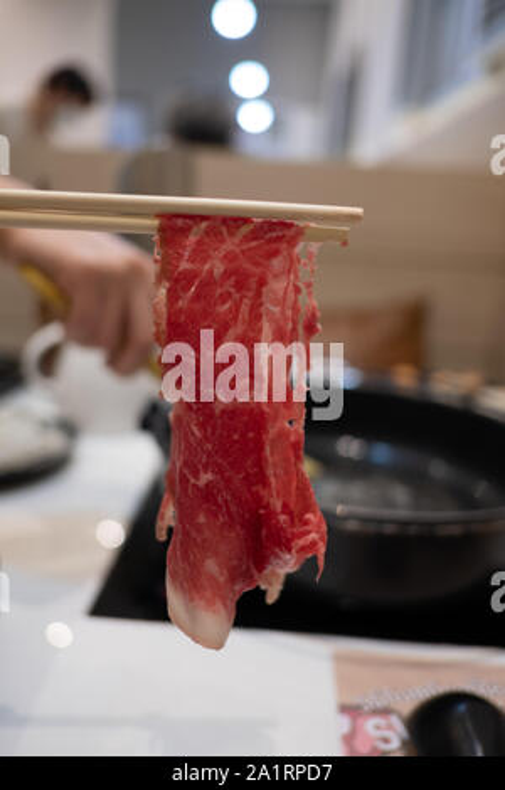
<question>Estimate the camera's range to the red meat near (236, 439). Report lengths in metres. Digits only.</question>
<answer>0.288</answer>
